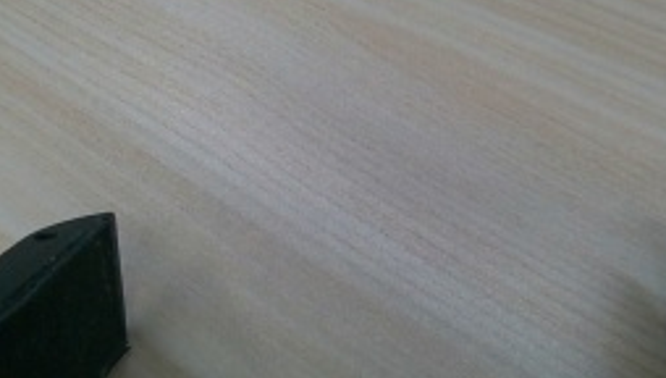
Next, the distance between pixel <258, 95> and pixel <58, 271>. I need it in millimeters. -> It comes to 64 millimeters.
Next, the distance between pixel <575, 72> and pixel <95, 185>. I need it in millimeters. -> It comes to 103 millimeters.
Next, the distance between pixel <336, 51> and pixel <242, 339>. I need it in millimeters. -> It comes to 65 millimeters.
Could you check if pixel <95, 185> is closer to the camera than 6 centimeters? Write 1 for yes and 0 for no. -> 0
